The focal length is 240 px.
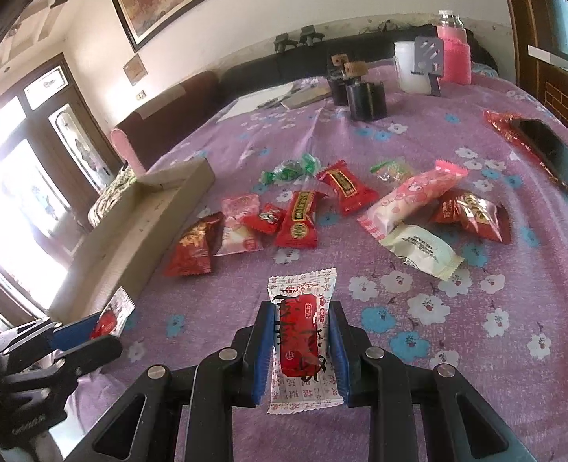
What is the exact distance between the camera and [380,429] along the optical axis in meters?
0.04

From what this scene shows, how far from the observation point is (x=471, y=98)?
0.938ft

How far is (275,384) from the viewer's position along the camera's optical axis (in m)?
0.09

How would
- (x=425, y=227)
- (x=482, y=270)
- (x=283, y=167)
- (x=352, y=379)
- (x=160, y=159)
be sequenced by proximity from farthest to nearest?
(x=160, y=159), (x=283, y=167), (x=425, y=227), (x=482, y=270), (x=352, y=379)

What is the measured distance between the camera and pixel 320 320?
0.11 m

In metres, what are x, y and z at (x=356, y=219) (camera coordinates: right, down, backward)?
(0.060, -0.010, -0.196)

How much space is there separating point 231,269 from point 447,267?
0.17 meters

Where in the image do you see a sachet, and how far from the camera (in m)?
(302, 338), 0.104 m

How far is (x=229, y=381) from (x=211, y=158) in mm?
398

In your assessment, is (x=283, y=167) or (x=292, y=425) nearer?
(x=292, y=425)

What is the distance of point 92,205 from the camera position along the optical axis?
2.40 meters

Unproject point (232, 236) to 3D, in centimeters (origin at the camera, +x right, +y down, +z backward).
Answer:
(-4.5, 0.5, -20.9)

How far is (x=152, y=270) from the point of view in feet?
0.79

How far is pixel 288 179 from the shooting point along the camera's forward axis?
271mm

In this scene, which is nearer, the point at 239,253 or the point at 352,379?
the point at 352,379

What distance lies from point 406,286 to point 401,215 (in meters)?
0.05

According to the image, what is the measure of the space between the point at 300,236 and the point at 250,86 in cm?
165.2

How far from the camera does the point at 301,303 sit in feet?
0.38
